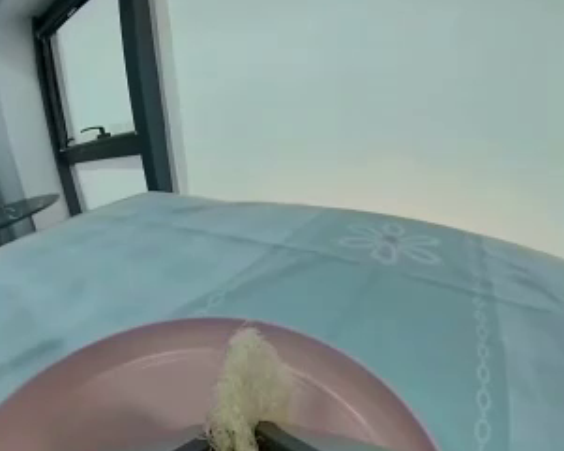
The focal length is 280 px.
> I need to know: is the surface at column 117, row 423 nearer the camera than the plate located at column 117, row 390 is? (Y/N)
Y
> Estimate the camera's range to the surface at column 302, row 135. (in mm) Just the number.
902
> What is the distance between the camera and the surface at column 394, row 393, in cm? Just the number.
14.0
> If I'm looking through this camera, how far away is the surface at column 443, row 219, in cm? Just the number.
77.5
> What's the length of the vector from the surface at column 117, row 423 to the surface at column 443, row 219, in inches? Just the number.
34.2
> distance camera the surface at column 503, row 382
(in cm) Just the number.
17.2
